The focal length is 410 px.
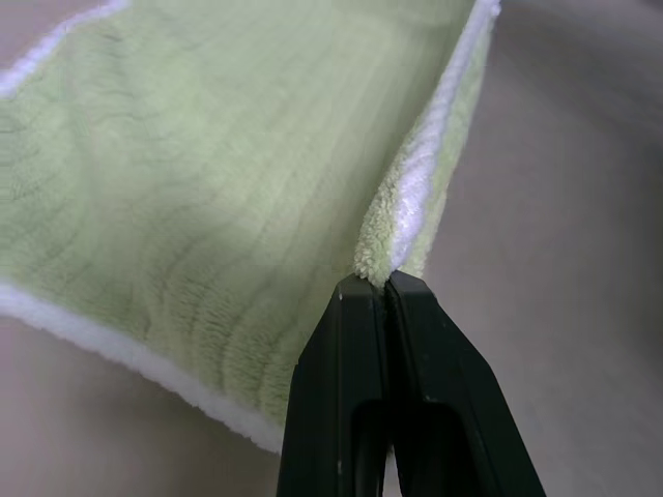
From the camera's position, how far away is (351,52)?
0.221 m

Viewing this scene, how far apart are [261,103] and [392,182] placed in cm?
10.4

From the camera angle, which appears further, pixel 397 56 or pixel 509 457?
pixel 397 56

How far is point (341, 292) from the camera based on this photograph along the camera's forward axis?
0.259 ft

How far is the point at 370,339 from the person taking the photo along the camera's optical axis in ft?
0.222

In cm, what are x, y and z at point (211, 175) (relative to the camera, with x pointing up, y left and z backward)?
(2.7, 4.4, -15.0)

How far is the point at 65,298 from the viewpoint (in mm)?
120

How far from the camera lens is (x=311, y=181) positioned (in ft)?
0.521

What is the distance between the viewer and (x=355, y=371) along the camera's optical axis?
62 mm

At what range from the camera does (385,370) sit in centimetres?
6.4

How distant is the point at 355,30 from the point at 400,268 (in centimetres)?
18.9

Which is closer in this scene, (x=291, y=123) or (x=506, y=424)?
(x=506, y=424)

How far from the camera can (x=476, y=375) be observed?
6.3 centimetres

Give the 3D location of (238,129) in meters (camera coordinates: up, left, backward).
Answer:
(0.049, 0.038, -0.167)

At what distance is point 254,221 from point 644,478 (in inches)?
6.97

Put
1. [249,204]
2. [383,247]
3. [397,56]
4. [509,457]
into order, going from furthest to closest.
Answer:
[397,56] → [249,204] → [383,247] → [509,457]

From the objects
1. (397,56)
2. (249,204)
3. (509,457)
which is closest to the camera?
(509,457)

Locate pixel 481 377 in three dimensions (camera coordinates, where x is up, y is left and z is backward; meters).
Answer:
(-0.020, -0.023, -0.063)

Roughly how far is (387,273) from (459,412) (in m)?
0.036

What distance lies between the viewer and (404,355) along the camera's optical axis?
0.066 m

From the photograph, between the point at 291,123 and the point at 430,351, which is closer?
the point at 430,351

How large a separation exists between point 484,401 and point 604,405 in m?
0.147

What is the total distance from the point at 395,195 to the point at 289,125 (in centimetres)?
9.3
